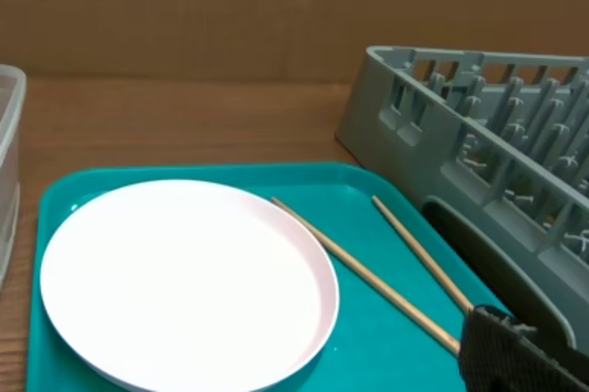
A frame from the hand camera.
<question>Report the horizontal and vertical correction that brings the gripper in line with the teal tray near (382, 374).</question>
<answer>right: 9.3 centimeters / down: 17.5 centimeters</answer>
<question>Does the end effector have to travel left to line up with the large white plate near (191, 290)?</question>
<answer>yes</answer>
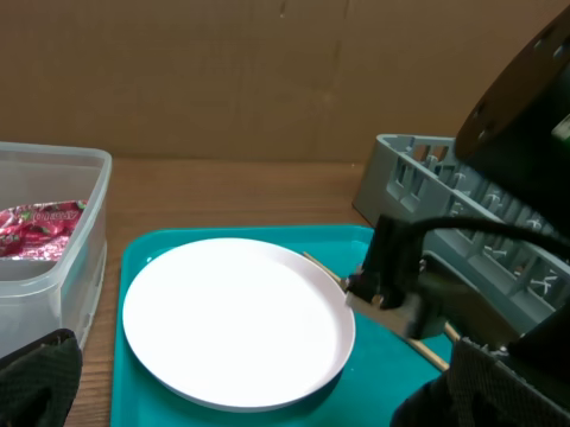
<question>Report the horizontal and vertical correction that brings the gripper in line with the teal tray near (386, 371).</question>
<answer>right: 9.6 centimeters / down: 17.4 centimeters</answer>
<question>Does the end effector have to travel left to line up with the large white plate near (240, 325)?</question>
<answer>yes</answer>
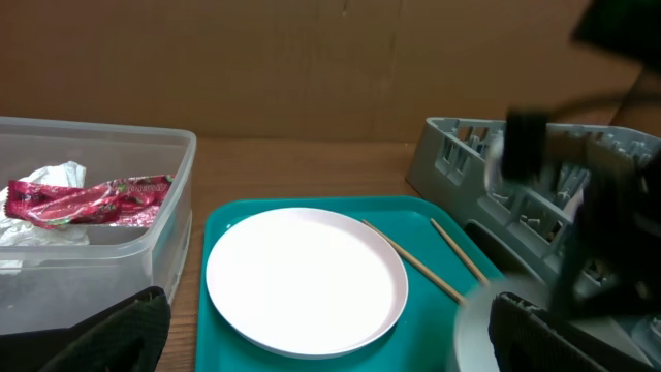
<question>Report the horizontal and vertical correction that brings the gripper in line with the teal tray near (411, 349).</question>
<answer>right: 6.8 centimeters / down: 17.2 centimeters</answer>
<question>Does the end effector have to travel left to line up with the wooden chopstick near (423, 269)?</question>
<answer>no</answer>
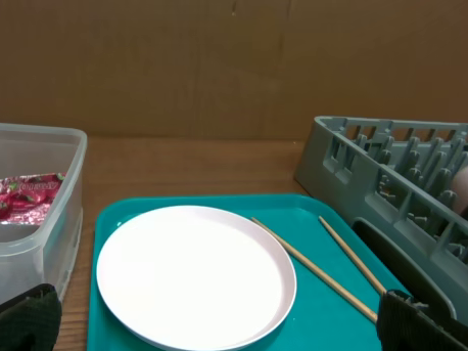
<question>Report the horizontal and vertical correction that brings the gripper in line with the teal tray near (325, 336).</question>
<answer>right: 9.3 centimeters / down: 17.5 centimeters</answer>
<question>Does the end effector have to travel left to line up with the wooden chopstick near (316, 270)?</question>
<answer>no</answer>
